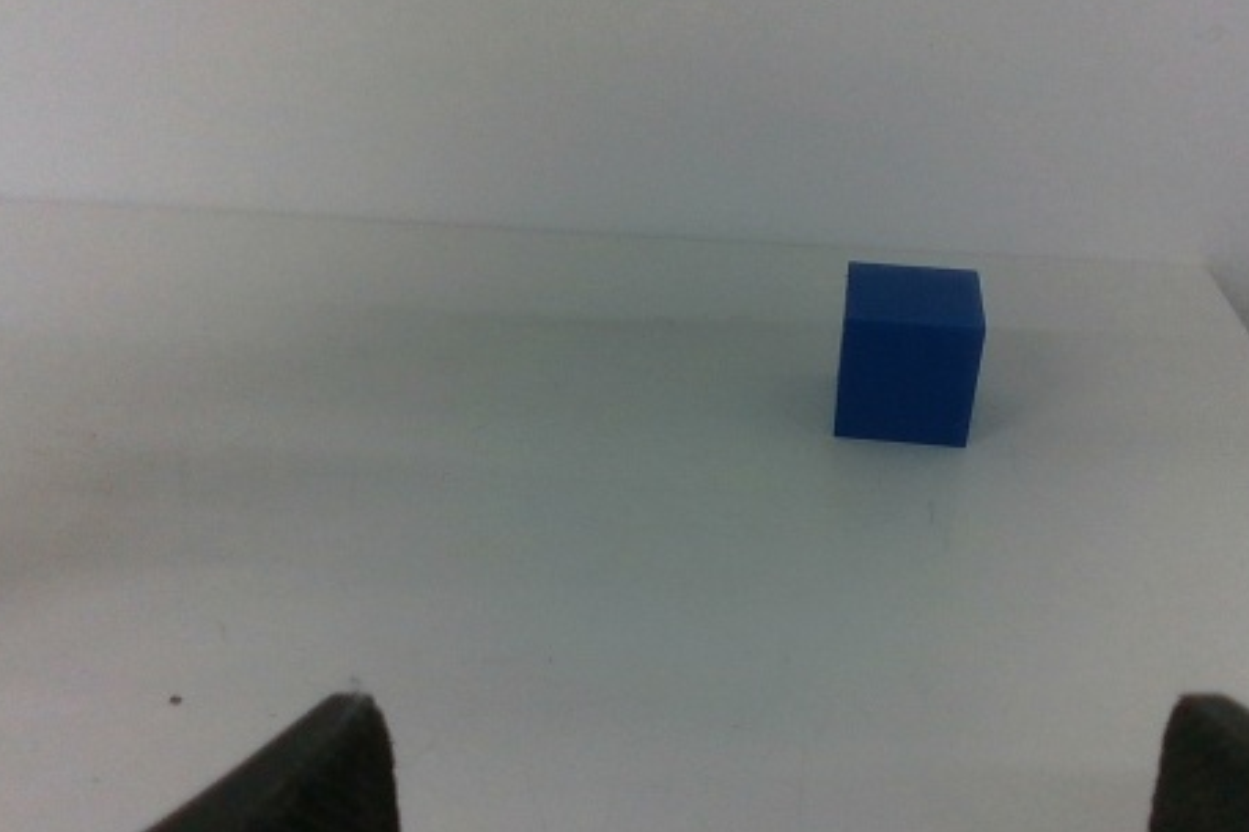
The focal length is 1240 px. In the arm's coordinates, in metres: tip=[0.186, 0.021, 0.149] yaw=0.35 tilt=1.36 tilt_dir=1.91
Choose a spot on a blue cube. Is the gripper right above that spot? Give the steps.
Blue cube: pixel (912, 311)
Spot straight below the gripper: below the image
Error right in the image ≈ 0.069 m
Error up in the image ≈ 0.324 m
Image right, in the arm's axes = (cos(yaw), sin(yaw)) = (cos(0.35), sin(0.35)) = (0.939, 0.343)
Image up, in the arm's axes = (-sin(yaw), cos(yaw)) = (-0.343, 0.939)
Move = error right · image right + error up · image up = 0.069 · (0.939, 0.343) + 0.324 · (-0.343, 0.939) = (-0.046, 0.328) m
Target = tip + move = (0.186, 0.021) + (-0.046, 0.328) = (0.140, 0.349) m
Length of the move = √((-0.046)² + 0.328²) = 0.331 m
Lined up (within 0.02 m)? 0.331 ≥ 0.02, so no
